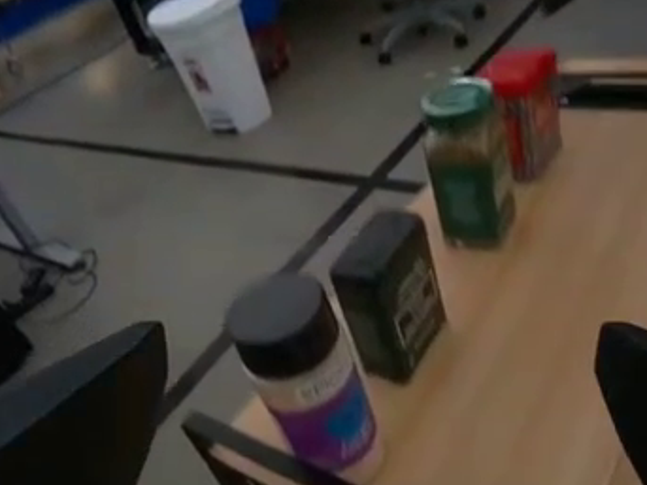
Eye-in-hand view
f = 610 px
Out of the point at column 298, row 374 and pixel column 16, row 82, which one is the farther away? -> I'd go with pixel column 16, row 82.
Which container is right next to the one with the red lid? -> The green-lidded jar
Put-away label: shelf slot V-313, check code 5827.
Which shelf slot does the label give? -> The label gives shelf slot V-313.
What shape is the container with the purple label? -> Cylindrical
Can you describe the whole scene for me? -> Four spice-like containers stand in a row along the edge of a light wooden surface, with dark gripper fingers showing at both sides. Behind them is a grey floor marked with dark lines, with a white bin and the base of a wheeled chair in the background.
